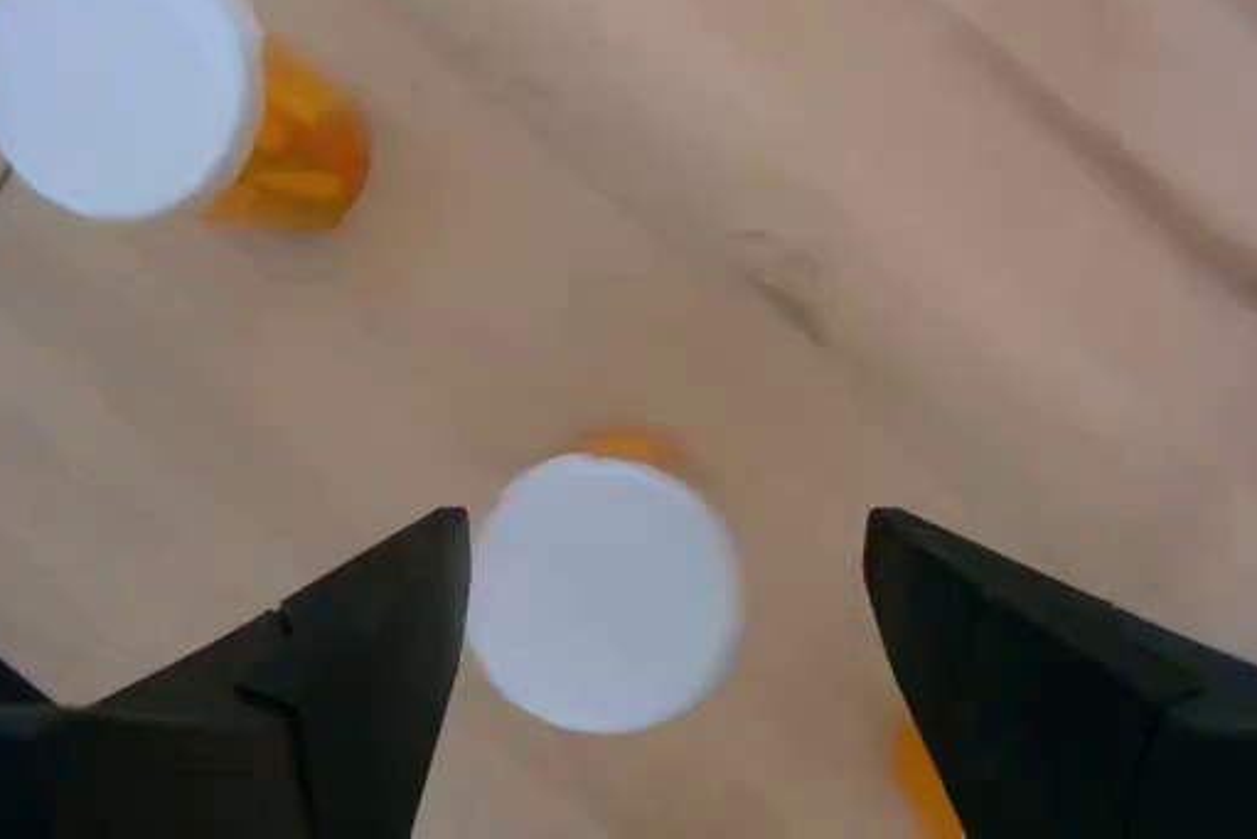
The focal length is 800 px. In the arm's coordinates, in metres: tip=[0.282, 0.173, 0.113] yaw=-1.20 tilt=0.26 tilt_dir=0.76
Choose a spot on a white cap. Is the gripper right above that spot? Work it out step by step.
White cap: pixel (608, 589)
Going straight down, the gripper lands at: (678, 513)
Gap right in the image: about -0.011 m
Gap up in the image: about -0.013 m
Image right, in the arm's axes = (cos(yaw), sin(yaw)) = (cos(-1.20), sin(-1.20)) = (0.362, -0.932)
Image up, in the arm's axes = (-sin(yaw), cos(yaw)) = (0.932, 0.362)
Move = gap right * image right + gap up * image up = -0.011 * (0.362, -0.932) + (-0.013) * (0.932, 0.362) = (-0.016, 0.006) m
New position = tip + move = (0.282, 0.173) + (-0.016, 0.006) = (0.266, 0.179) m
Length of the move = sqrt((-0.016)^2 + 0.006^2) = 0.017 m
Lined up (within 0.02 m)? 0.017 < 0.02, so yes
